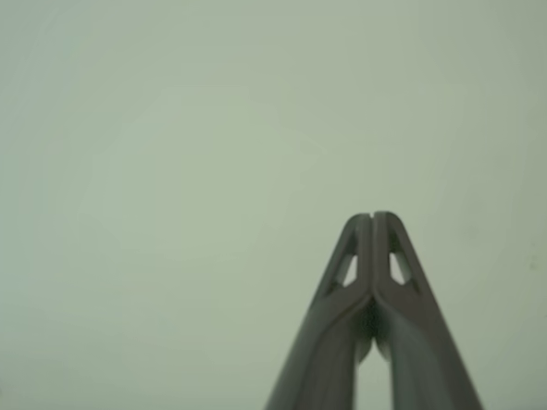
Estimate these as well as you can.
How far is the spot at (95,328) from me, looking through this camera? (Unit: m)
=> 0.939 m.
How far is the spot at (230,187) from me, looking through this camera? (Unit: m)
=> 0.760 m.
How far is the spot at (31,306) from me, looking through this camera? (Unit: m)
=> 0.930 m.
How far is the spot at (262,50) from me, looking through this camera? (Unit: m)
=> 0.651 m.
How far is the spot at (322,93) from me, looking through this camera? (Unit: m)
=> 0.668 m.
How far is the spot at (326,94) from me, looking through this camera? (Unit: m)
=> 0.668 m.
